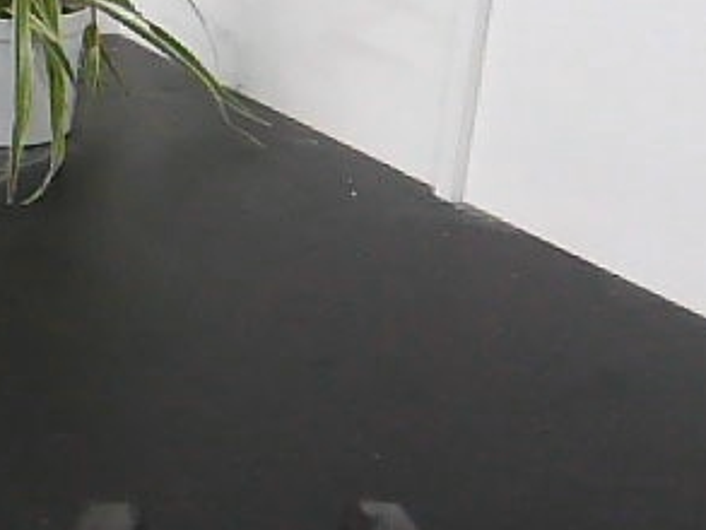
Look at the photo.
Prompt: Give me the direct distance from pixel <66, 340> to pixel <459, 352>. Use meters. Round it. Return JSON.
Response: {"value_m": 0.27}

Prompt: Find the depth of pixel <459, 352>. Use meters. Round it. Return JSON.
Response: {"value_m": 0.82}

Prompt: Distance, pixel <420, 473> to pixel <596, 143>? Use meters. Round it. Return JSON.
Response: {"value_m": 0.41}

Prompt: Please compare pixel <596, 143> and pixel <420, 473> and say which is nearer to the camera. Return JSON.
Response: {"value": "pixel <420, 473>"}

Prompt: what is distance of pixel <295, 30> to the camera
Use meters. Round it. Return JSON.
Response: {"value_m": 1.32}

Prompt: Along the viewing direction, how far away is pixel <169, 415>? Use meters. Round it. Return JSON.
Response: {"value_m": 0.71}

